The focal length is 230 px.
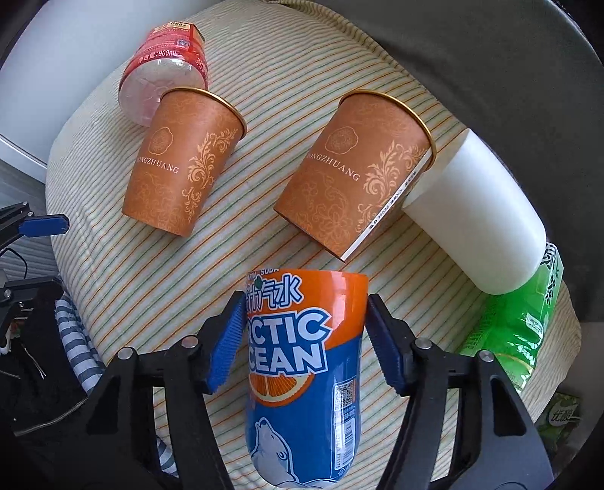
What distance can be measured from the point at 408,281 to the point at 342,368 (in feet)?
0.291

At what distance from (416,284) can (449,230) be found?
5.0cm

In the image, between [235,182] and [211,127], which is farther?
[235,182]

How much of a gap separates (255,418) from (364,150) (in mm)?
136

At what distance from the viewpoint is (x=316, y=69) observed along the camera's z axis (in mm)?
189

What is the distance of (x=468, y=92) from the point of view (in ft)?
0.573

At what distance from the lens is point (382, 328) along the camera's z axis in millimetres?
88

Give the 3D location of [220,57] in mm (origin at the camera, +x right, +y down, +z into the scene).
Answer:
(-97, -212, 196)

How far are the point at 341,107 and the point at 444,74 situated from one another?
19.5cm

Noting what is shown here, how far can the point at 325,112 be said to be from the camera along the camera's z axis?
6.99 inches

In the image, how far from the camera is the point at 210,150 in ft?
0.407

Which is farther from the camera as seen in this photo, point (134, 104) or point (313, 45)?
point (313, 45)

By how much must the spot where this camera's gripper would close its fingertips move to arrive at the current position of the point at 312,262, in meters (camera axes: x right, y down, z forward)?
(0.005, -0.021, 0.024)

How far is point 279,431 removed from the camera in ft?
0.236

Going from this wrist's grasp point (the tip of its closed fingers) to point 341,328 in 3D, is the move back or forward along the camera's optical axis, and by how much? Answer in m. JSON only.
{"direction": "back", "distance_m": 0.041}

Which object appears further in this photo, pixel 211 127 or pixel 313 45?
pixel 313 45

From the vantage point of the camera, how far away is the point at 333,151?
0.108 meters

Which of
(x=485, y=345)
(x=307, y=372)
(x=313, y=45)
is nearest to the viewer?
(x=307, y=372)

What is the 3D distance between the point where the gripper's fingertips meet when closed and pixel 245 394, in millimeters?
85

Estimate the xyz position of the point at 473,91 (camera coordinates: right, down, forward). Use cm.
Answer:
(19.3, -16.7, 16.8)

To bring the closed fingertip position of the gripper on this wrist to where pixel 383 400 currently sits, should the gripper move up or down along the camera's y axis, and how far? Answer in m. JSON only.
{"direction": "down", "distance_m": 0.081}

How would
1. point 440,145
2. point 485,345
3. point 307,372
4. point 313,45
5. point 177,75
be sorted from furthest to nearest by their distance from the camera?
point 313,45, point 440,145, point 177,75, point 485,345, point 307,372

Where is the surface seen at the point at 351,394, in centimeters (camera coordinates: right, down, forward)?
(2.1, 6.8, 8.4)

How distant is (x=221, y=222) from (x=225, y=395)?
12.8cm

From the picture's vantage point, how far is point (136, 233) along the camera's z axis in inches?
6.18

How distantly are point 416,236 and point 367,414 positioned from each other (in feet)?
0.451

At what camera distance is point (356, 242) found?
114mm
